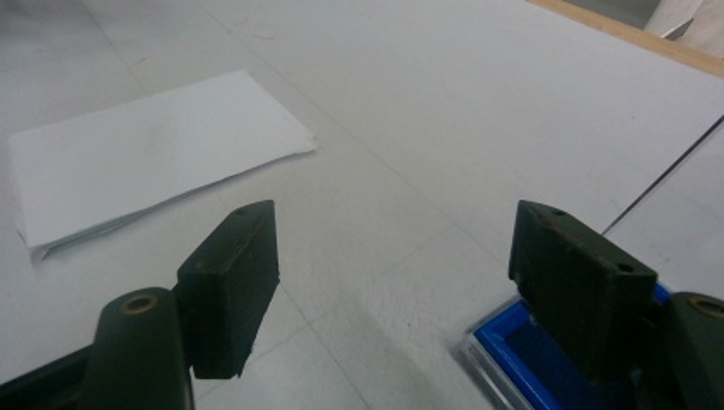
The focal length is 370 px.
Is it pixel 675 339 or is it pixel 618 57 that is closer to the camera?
pixel 675 339

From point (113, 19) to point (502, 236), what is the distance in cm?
38.4

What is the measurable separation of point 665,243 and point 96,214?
29.5 cm

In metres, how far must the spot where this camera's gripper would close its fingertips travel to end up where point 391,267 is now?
0.070

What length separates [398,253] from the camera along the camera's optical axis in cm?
18.4

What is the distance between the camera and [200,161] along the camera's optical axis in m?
0.217

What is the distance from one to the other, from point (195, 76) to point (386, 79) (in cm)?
14.7

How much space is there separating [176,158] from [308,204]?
0.281 ft

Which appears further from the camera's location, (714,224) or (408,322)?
(714,224)

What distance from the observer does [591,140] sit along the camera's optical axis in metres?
0.248

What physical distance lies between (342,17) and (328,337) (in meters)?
0.314

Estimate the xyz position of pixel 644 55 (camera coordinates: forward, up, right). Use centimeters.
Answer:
(33.0, 13.4, 25.4)

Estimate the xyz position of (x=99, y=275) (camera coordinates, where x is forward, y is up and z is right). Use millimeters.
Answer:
(168, -33, -119)

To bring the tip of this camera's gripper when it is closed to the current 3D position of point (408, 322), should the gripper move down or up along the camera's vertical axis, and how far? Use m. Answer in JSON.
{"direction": "down", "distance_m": 0.044}

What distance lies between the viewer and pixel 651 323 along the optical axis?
6.7 cm

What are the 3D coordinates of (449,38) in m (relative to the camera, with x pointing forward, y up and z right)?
(0.339, 0.152, 0.081)

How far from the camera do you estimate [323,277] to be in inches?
6.80

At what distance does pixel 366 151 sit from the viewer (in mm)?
231

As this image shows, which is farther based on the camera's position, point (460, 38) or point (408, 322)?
point (460, 38)

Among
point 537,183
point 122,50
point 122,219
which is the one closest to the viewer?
point 122,219

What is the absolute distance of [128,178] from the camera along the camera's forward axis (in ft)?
0.674

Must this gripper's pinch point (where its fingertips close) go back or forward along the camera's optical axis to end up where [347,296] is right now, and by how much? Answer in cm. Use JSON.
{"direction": "forward", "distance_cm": 5.5}

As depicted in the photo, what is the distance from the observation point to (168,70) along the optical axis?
28.6 cm

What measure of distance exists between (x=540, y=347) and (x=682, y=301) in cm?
8.5

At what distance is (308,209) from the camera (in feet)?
0.654

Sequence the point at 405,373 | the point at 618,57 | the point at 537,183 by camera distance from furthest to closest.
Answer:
the point at 618,57
the point at 537,183
the point at 405,373

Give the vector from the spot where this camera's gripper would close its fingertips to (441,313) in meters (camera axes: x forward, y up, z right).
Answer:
(0.051, -0.042, 0.027)
